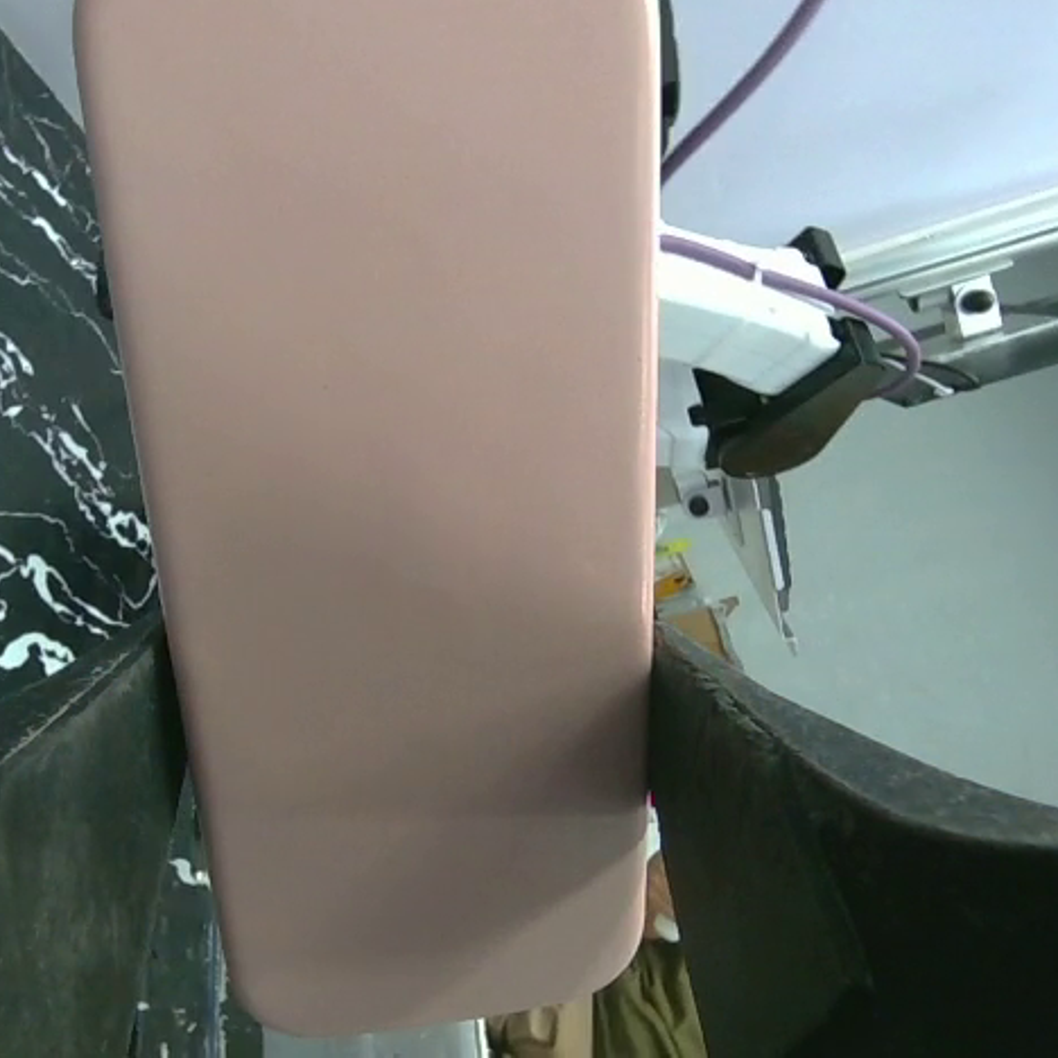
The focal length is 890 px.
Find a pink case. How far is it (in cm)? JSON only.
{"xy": [380, 193], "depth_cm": 9.8}
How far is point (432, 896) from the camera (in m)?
0.14
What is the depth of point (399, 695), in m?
0.12
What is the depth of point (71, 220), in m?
0.56
